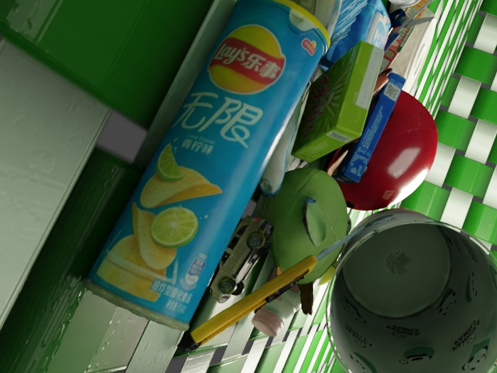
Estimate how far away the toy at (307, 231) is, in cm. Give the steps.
Opposite edges: (264, 197), (310, 313)
Real size across the view ≈ 14.8 cm
Size in the image = sqrt((310 - 264)^2 + (313 - 197)^2) = 125 px
Focal length ≈ 620 px
Distance = focal length * real size / size in the image = 620 * 14.8 / 125 = 73.4 cm
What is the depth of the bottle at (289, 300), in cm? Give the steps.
Opposite edges: (335, 262), (266, 335)
Real size across the view ≈ 13.9 cm
Size in the image = sqrt((335 - 266)^2 + (335 - 262)^2) = 100 px
Distance = focal length * real size / size in the image = 620 * 13.9 / 100 = 86.2 cm
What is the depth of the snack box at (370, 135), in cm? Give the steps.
Opposite edges: (393, 72), (343, 182)
Real size across the view ≈ 16.9 cm
Size in the image = sqrt((393 - 343)^2 + (182 - 72)^2) = 121 px
Distance = focal length * real size / size in the image = 620 * 16.9 / 121 = 86.6 cm
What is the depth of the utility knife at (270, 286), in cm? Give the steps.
Opposite edges: (178, 348), (359, 231)
Real size across the view ≈ 21.1 cm
Size in the image = sqrt((359 - 178)^2 + (348 - 231)^2) = 216 px
Distance = focal length * real size / size in the image = 620 * 21.1 / 216 = 60.6 cm
